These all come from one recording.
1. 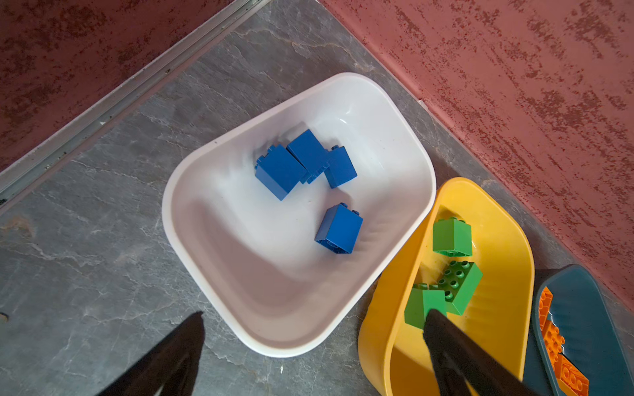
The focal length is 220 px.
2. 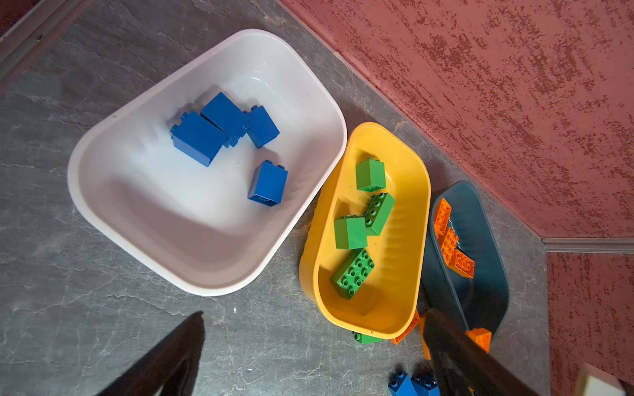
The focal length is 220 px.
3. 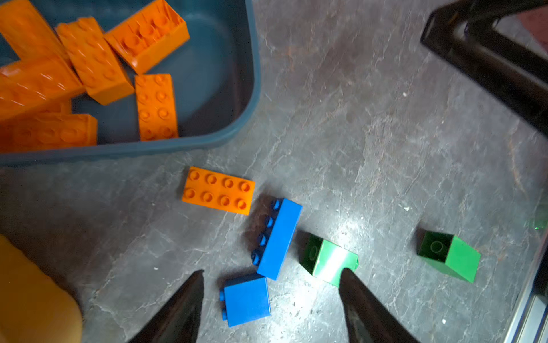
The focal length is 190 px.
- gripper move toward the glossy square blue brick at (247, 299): left by 2.1 cm, down by 8.7 cm and forward by 4.5 cm
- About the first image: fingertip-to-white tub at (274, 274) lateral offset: left by 3.8 cm
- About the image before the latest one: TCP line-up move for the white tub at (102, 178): left by 17.4 cm and up by 1.7 cm
